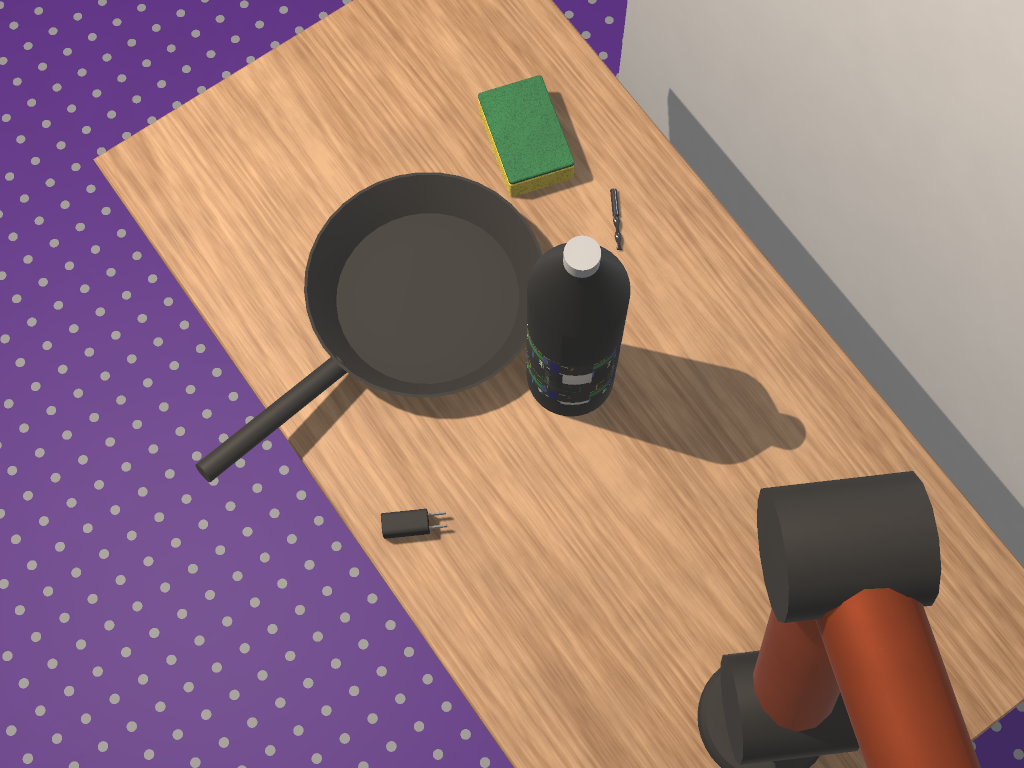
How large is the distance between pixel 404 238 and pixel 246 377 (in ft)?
0.706

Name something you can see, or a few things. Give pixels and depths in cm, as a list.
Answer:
- sponge (526, 136): 150.5 cm

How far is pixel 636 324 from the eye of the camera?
4.859 ft

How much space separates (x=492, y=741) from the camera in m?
2.205

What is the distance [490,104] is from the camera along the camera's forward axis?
4.977 ft

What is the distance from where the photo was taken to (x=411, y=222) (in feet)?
4.964

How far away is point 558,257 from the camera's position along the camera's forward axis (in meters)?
1.207

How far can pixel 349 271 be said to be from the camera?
1.497 meters

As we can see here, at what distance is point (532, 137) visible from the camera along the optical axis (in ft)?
4.937

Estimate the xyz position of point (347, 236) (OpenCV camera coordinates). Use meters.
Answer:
(-0.168, -0.150, 1.492)

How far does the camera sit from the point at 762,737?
1.169 metres

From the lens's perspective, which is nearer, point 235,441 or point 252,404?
point 235,441

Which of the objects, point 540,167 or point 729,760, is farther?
point 540,167

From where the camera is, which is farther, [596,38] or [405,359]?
[596,38]

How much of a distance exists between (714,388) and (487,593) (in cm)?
30.5

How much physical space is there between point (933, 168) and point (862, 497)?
0.777 m

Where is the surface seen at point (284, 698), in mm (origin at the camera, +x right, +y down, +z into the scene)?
(-346, 479, 2227)

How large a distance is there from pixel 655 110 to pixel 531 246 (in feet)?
2.661
